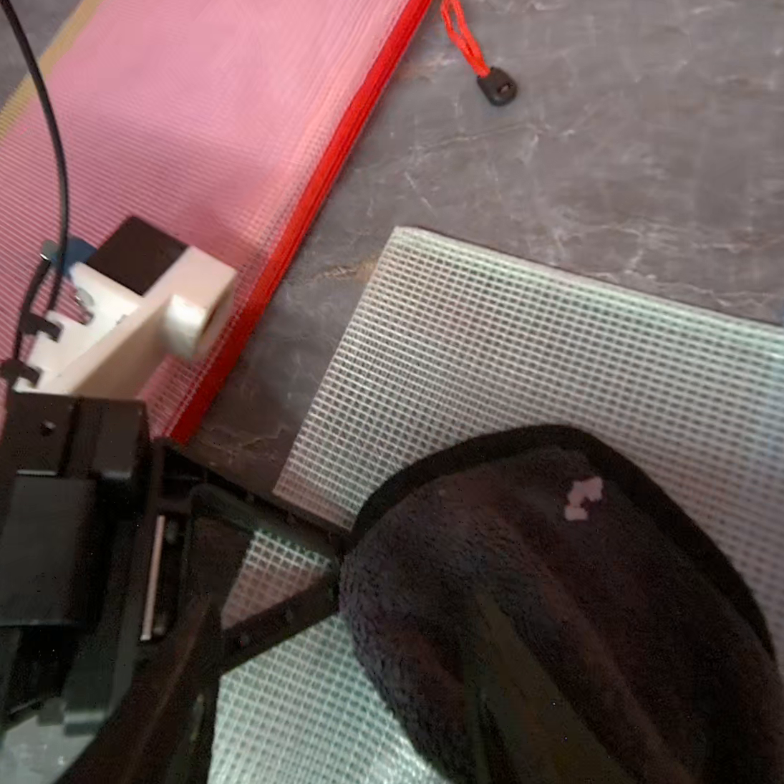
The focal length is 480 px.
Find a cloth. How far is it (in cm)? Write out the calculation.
Location: (553, 601)
Edges: (341, 607), (758, 607)
Apparent size = 758 - 341 = 417 px
Actual size ≈ 11.6 cm
Depth = focal length × actual size / apparent size = 480 × 11.6 / 417 = 13.4 cm
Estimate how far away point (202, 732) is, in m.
0.090
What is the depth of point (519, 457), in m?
0.159
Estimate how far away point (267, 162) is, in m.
0.237
